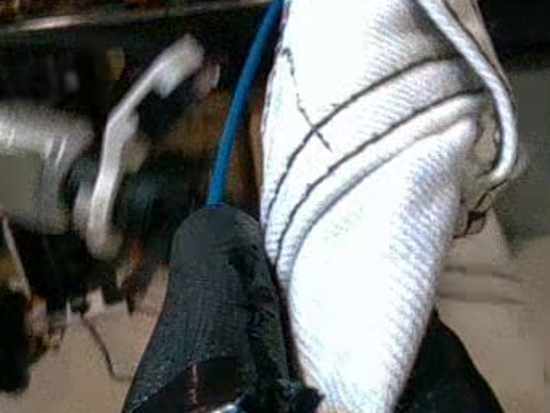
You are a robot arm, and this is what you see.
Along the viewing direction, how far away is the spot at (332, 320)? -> About 6.6 centimeters
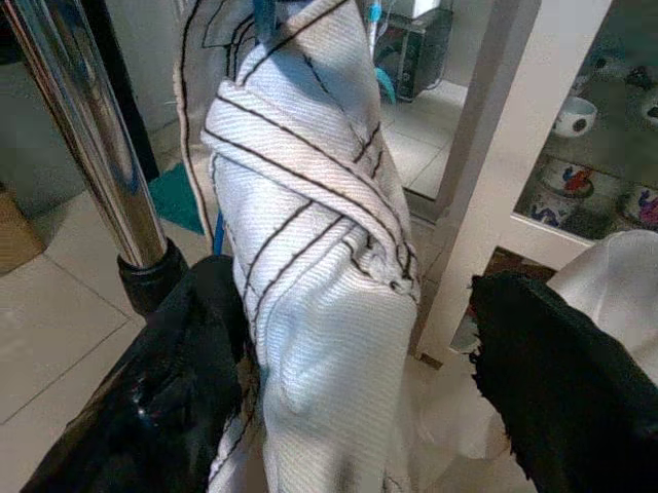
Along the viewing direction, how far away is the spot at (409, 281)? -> About 8.3 centimeters
